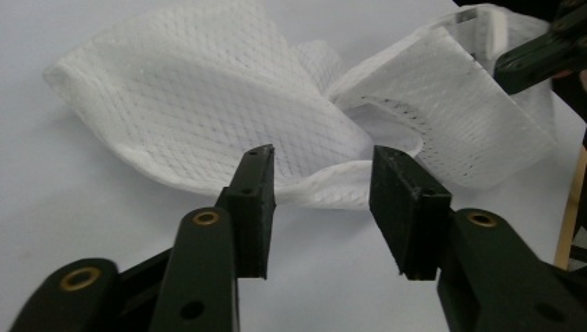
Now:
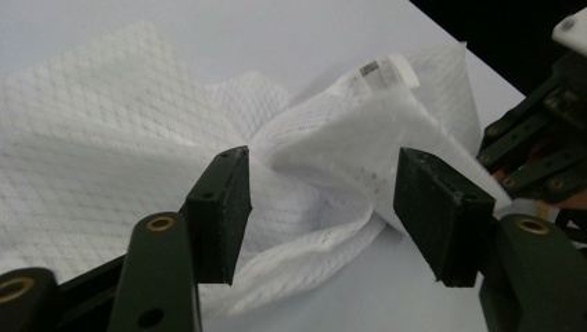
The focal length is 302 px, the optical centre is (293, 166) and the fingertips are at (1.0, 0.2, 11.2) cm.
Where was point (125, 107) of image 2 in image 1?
[225, 51]
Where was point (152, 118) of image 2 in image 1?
[245, 63]
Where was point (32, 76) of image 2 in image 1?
[162, 15]
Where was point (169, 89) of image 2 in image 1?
[260, 42]
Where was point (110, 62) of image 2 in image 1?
[217, 14]
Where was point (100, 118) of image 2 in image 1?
[207, 55]
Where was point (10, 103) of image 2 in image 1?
[150, 30]
